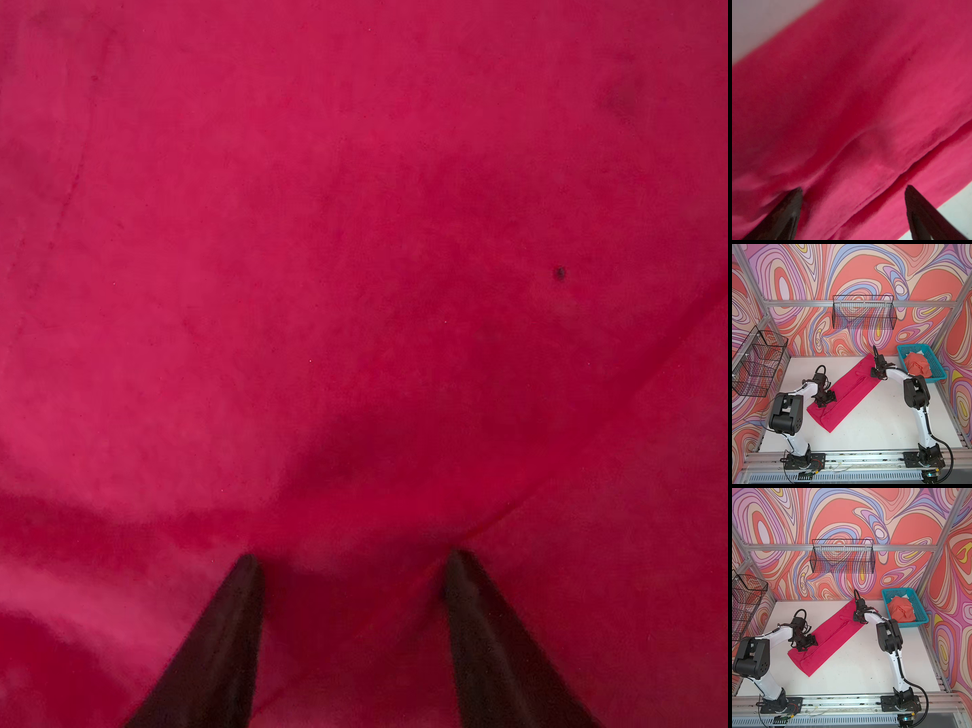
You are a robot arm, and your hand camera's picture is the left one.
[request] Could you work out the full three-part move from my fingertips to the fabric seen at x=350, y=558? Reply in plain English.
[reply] 0.001 m to the right, 0.002 m up and 0.003 m forward to get there.
